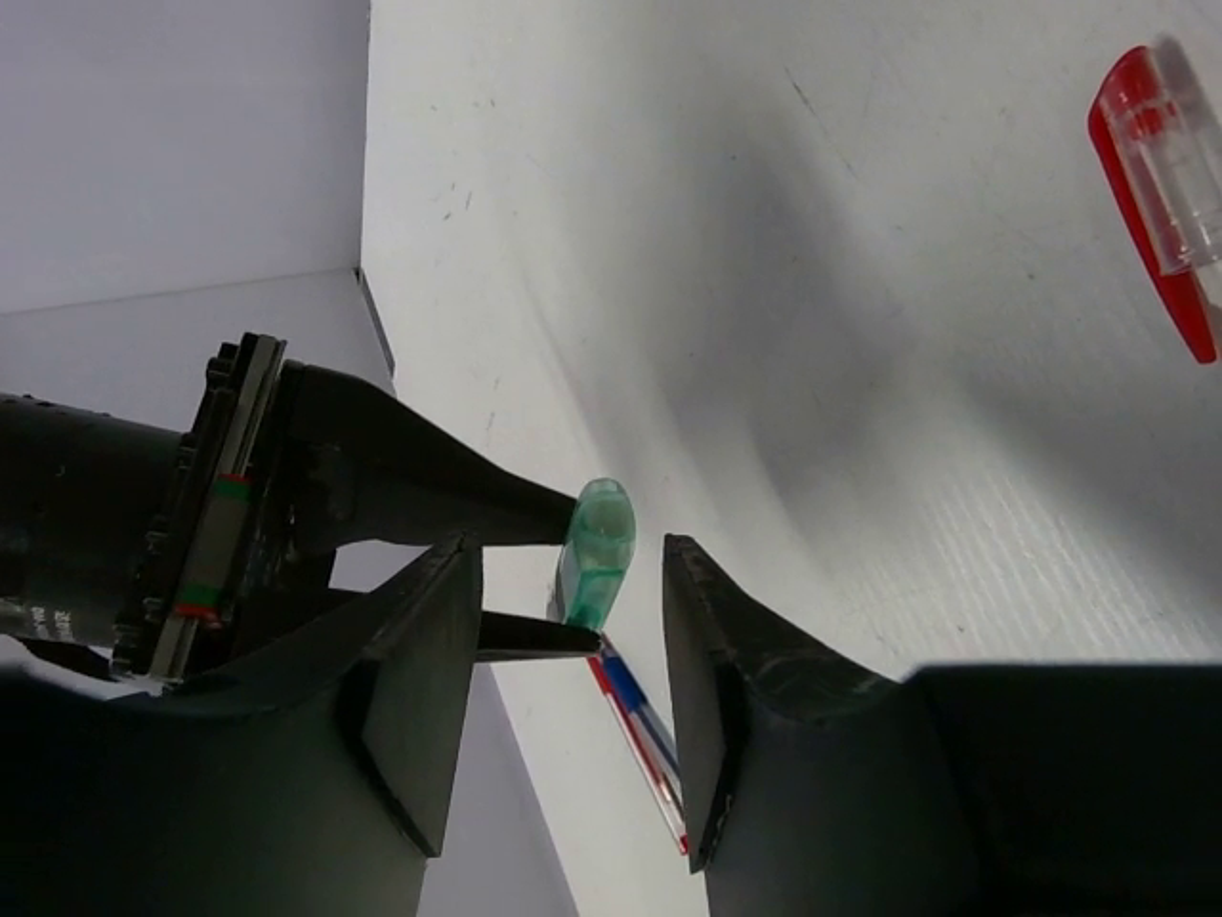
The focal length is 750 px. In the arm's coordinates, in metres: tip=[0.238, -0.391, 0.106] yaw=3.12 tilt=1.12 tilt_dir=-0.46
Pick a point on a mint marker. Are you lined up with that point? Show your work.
Mint marker: at (596, 554)
Spot straight below the gripper: (904, 450)
Error right in the image ≈ -0.001 m
Error up in the image ≈ -0.003 m
Image right, in the arm's axes = (cos(yaw), sin(yaw)) = (cos(3.12), sin(3.12)) = (-1.000, 0.022)
Image up, in the arm's axes = (-sin(yaw), cos(yaw)) = (-0.022, -1.000)
Move = error right × image right + error up × image up = -0.001 × (-1.000, 0.022) + (-0.003) × (-0.022, -1.000) = (0.001, 0.003) m
New position = tip + move = (0.238, -0.391) + (0.001, 0.003) = (0.239, -0.388) m
Length of the move = √(0.001² + 0.003²) = 0.003 m
Lined up (within 0.02 m)? 0.003 < 0.02, so yes
